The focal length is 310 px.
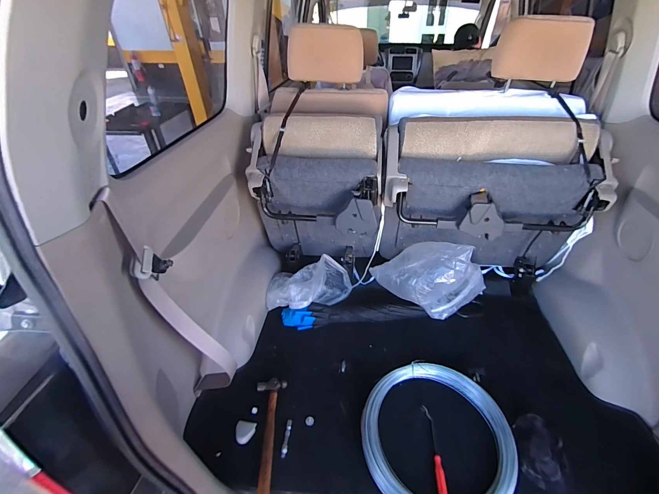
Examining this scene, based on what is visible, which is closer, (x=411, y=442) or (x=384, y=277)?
(x=411, y=442)

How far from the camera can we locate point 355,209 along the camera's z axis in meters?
1.025

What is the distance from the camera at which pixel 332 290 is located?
50.97 inches

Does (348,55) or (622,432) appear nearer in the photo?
(622,432)

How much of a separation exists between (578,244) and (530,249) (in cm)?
16.6

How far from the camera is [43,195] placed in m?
0.404

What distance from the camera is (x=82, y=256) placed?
0.463 meters

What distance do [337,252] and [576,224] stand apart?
2.951 ft

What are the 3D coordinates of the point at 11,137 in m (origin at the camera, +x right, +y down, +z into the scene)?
(-0.363, -0.126, 0.361)

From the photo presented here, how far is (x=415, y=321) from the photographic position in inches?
47.39

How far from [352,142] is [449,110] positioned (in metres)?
0.402

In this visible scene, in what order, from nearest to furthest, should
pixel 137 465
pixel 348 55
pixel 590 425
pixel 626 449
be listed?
1. pixel 137 465
2. pixel 626 449
3. pixel 590 425
4. pixel 348 55

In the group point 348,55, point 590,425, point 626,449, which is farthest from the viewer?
point 348,55

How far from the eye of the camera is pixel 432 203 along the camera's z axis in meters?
1.077

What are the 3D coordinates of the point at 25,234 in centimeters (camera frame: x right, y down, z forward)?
(-37.4, -1.6, 39.1)

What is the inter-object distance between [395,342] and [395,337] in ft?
0.052

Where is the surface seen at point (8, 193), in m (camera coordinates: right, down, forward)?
(-0.376, -0.063, 0.372)

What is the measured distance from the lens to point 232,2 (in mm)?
994

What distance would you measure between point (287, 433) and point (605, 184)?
1243mm

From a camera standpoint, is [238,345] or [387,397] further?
[238,345]

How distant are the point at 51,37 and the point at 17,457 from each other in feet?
1.800

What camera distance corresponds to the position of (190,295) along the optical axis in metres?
0.920

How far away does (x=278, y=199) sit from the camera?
1.157 m
